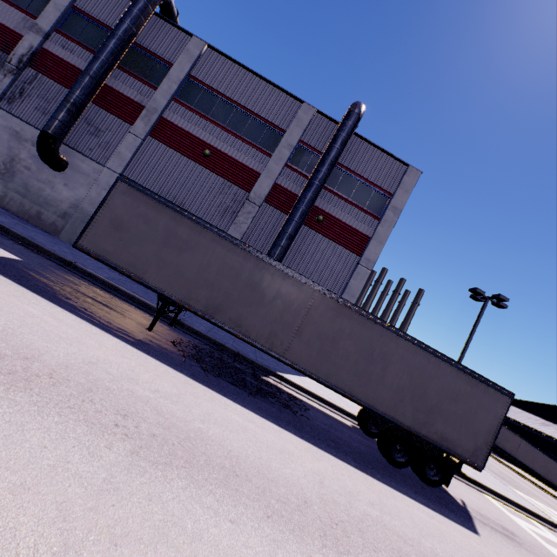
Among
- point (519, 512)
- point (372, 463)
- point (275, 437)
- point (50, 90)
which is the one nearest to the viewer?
point (275, 437)

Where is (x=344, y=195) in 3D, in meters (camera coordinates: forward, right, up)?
(18.03, 4.25, 5.38)

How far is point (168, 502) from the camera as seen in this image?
3189 mm

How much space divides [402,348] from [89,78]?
2025 centimetres

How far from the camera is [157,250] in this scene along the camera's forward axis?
9148mm

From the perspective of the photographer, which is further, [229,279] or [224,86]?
[224,86]

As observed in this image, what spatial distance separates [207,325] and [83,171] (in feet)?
39.2

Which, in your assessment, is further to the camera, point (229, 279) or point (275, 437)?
point (229, 279)

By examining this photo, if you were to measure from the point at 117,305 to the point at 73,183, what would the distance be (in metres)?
11.0

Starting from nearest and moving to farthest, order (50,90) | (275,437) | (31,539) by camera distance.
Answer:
(31,539) → (275,437) → (50,90)

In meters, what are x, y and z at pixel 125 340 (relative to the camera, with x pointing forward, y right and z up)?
(7.20, -3.95, -1.61)

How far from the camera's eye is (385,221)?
17828 millimetres

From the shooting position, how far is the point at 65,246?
14.4 meters

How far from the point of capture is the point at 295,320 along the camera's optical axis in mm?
9242

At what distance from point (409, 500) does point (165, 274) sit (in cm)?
925

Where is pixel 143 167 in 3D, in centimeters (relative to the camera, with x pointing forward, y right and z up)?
(1675, -814, 667)

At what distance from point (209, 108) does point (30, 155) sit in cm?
1072

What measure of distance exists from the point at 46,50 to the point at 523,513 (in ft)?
114

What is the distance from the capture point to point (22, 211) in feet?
52.1

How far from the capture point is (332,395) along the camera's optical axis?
13922 mm

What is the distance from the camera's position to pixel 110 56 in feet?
50.2

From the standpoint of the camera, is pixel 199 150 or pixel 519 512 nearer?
pixel 519 512

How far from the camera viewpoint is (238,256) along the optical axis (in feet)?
30.6
